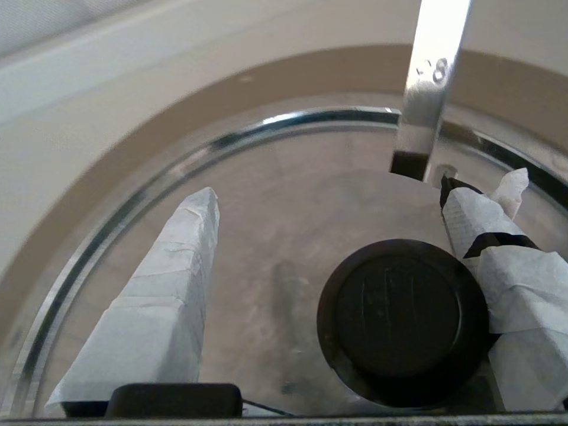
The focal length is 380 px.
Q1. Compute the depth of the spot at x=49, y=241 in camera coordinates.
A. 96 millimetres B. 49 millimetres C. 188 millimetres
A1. C

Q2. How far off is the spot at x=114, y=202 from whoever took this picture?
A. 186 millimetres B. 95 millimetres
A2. A

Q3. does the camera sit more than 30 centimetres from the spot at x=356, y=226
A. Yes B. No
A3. B

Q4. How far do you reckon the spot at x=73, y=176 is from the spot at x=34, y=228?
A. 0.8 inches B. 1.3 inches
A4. B

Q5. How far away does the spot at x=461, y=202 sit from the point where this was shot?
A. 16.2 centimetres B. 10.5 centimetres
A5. B

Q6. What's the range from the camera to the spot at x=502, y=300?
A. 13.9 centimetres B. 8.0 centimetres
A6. B

